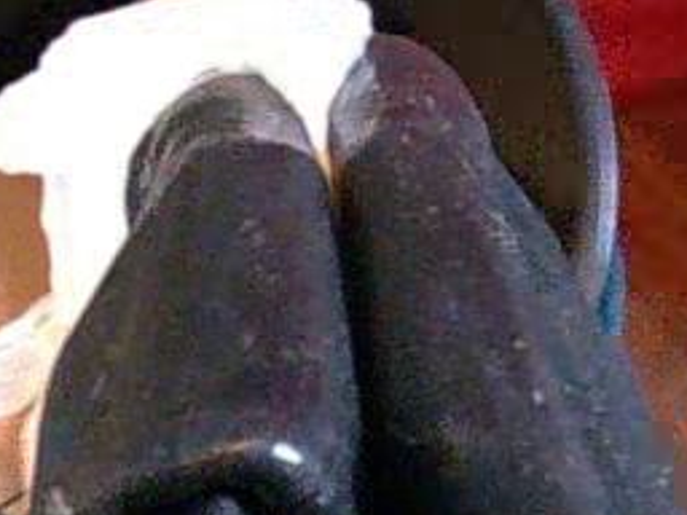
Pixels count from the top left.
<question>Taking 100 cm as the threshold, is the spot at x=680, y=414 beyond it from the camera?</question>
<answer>nope</answer>
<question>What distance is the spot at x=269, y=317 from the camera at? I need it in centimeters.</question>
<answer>5.6 cm</answer>
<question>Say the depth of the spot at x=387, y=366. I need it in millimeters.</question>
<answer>59 mm</answer>
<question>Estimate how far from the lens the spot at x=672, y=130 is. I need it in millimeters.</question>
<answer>676 mm</answer>
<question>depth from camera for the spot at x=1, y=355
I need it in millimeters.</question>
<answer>422 mm</answer>
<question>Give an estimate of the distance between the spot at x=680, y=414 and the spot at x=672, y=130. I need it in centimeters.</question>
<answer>17.6 cm</answer>
